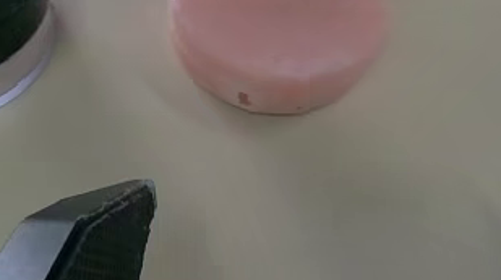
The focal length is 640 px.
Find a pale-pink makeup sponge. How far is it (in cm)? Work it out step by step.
Position in the image: (279, 18)
Edges: (171, 18), (386, 18)
Size in pixels = 386 - 171 = 215 px
Real size ≈ 5.5 cm
Depth = focal length · real size / size in pixels = 640 · 5.5 / 215 = 16.4 cm
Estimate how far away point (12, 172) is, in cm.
14.1
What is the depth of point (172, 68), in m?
0.162
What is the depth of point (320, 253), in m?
0.143
